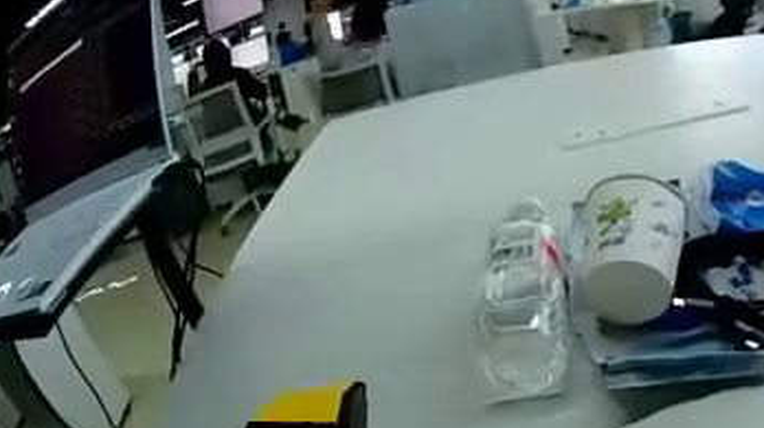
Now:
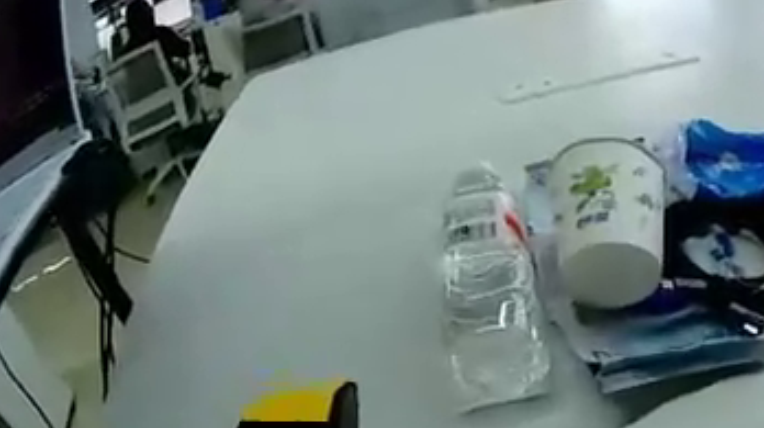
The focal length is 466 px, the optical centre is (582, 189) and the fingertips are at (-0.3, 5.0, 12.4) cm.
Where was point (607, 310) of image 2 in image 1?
[627, 326]
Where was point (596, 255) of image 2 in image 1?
[610, 273]
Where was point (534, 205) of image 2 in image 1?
[574, 236]
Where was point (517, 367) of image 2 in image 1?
[538, 367]
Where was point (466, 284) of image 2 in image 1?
[503, 297]
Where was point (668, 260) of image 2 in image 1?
[682, 282]
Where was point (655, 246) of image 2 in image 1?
[666, 267]
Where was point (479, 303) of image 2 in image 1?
[512, 313]
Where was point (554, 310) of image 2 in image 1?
[580, 324]
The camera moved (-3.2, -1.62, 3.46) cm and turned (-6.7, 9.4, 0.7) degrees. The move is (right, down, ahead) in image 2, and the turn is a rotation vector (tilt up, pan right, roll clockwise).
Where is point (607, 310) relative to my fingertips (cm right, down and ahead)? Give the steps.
Match in image 1: (627, 326)
Lens distortion: small
Corrected for the turn = (627, 326) rotated by (6.7, -9.4, -0.7) degrees = (551, 268)
Disparity in x = 551 - 607 = -56 px
Pixels from centre = 551 - 582 = -31 px
Depth = (focal length * move right - pixels from centre * move ahead) / disparity = (466 * (-3.2) - (-31) * 3.46) / (-56) = (-1491.2 - (-107.26)) / (-56) = -1383.94 / (-56) = 24.7 cm
Right of the camera ≈ 1.3 cm
Down from the camera ≈ 6.6 cm
Offset = (right, down, depth) - fingertips = (1.3, 6.6, 24.7) - (-0.3, 5.0, 12.4) = (1.6, 1.6, 12.3) cm
Between the fingers? no
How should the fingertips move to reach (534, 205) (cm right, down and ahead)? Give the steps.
Match in image 1: (574, 236)
Lens distortion: small
Corrected for the turn = (574, 236) rotated by (6.7, -9.4, -0.7) degrees = (497, 182)
Disparity in x = 497 - 534 = -37 px
Pixels from centre = 497 - 582 = -85 px
Depth = (focal length * move right - pixels from centre * move ahead) / disparity = (466 * (-3.2) - (-85) * 3.46) / (-37) = (-1491.2 - (-294.1)) / (-37) = -1197.1 / (-37) = 32.4 cm
Right of the camera = (x - centre x) * depth / focal length = (534 - 582) * 32.4 / 466 = -3.3 cm
Down from the camera = (y - centre y) * depth / focal length = (205 - 189) * 32.4 / 466 = 1.1 cm
Offset = (right, down, depth) - fingertips = (-3.3, 1.1, 32.4) - (-0.3, 5.0, 12.4) = (-3.0, -3.9, 20.0) cm
Between the fingers? no
